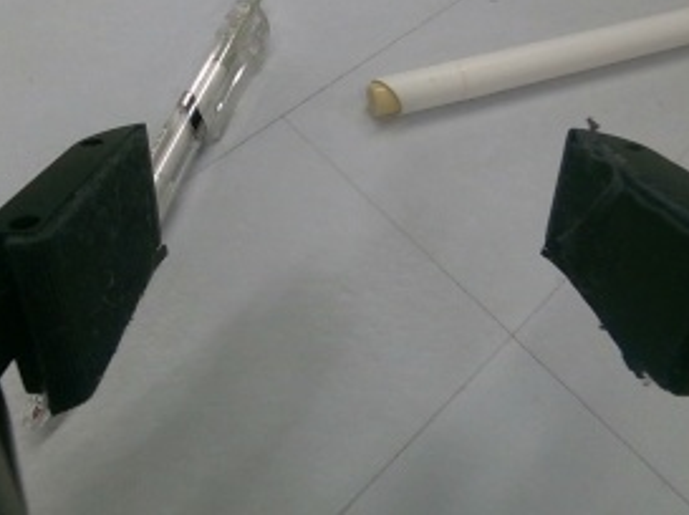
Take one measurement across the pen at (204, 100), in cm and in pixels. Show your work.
Physical span ≈ 1.5 cm
Endpoints: (187, 90), (230, 115)
Span in pixels = √((230 - 187)² + (115 - 90)²) = 50 px
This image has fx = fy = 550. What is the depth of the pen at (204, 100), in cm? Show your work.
Depth = focal length × physical span / span in pixels = 550 × 1.5 / 50 = 16.5 cm
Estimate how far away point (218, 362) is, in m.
0.134
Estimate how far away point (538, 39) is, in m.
0.191
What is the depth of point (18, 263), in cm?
7.0
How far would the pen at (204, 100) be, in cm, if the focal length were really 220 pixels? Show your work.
Depth = focal length × physical span / span in pixels = 220 × 1.5 / 50 = 6.6 cm
